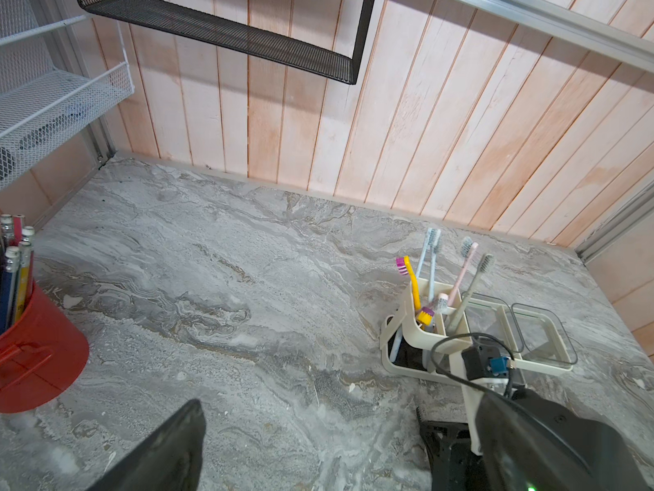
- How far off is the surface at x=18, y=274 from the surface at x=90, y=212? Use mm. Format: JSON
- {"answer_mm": 282}
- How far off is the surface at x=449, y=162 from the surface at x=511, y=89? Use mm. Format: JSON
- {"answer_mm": 152}
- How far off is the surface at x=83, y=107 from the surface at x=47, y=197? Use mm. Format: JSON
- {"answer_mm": 163}
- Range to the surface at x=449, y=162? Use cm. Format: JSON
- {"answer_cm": 57.6}
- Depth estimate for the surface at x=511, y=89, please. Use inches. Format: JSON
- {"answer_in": 18.9}
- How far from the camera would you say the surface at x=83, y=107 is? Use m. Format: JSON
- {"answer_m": 0.414}
